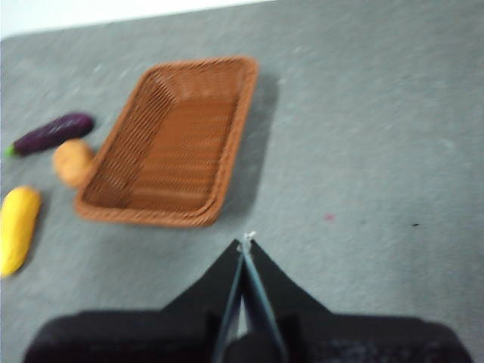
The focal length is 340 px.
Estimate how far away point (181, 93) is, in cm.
56.5
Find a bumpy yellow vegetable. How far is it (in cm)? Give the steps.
Pixel: (20, 206)
Opposite edges: (2, 276), (26, 186)
Apparent size = √((26 - 2)² + (276 - 186)²) = 93 px
Actual size ≈ 12.9 cm
Depth = focal length × actual size / apparent size = 340 × 12.9 / 93 = 47.2 cm
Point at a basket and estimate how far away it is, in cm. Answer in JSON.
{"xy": [162, 170], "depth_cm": 49.0}
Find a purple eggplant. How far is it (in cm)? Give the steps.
Pixel: (74, 125)
Opposite edges: (6, 150), (92, 118)
Apparent size = √((92 - 6)² + (150 - 118)²) = 92 px
Actual size ≈ 15.2 cm
Depth = focal length × actual size / apparent size = 340 × 15.2 / 92 = 56.2 cm
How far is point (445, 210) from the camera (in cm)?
36.4
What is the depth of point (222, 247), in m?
0.398
